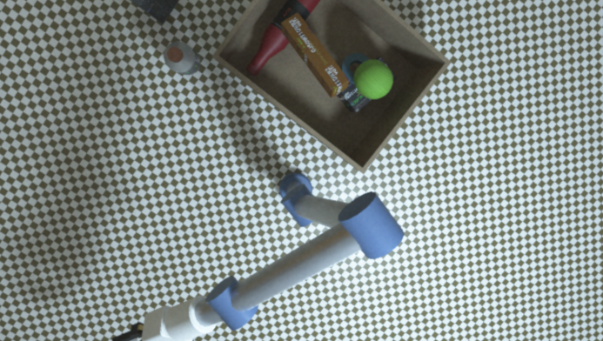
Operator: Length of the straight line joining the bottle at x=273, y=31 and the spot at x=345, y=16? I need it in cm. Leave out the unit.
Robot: 18.9
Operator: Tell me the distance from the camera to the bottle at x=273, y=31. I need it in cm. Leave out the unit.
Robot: 97.2
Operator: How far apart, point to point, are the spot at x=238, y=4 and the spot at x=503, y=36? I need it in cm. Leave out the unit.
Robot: 66.0
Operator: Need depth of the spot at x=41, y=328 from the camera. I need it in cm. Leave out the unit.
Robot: 109.0
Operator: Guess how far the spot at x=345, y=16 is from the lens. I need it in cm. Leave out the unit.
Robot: 103.8
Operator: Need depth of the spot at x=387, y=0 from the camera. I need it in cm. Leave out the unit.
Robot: 104.4
